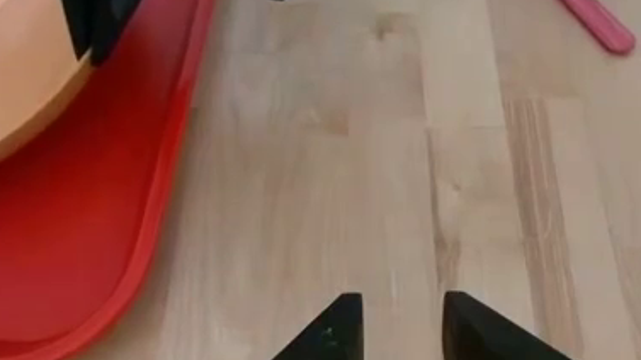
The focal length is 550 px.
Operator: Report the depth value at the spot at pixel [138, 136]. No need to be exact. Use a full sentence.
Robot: The distance between the camera and the spot at pixel [138, 136] comes out to 13 inches.
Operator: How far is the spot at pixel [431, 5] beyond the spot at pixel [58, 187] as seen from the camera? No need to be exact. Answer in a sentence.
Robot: Relative to the camera, the spot at pixel [431, 5] is deeper than the spot at pixel [58, 187] by 2 inches.
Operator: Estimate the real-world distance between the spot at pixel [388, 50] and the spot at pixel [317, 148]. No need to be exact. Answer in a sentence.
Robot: From the spot at pixel [388, 50] to the spot at pixel [317, 148] it is 4 inches.
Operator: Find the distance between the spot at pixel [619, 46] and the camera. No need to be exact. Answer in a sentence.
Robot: Measured from the camera, the spot at pixel [619, 46] is 14 inches away.
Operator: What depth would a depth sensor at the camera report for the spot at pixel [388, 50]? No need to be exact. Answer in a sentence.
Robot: The range from the camera to the spot at pixel [388, 50] is 14 inches.
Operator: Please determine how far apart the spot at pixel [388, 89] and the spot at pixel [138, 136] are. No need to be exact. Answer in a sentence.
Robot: Measured point to point, the spot at pixel [388, 89] and the spot at pixel [138, 136] are 6 inches apart.
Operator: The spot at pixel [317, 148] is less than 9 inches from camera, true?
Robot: No.
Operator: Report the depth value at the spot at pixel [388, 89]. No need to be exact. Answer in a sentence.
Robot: The spot at pixel [388, 89] appears at a camera distance of 14 inches.
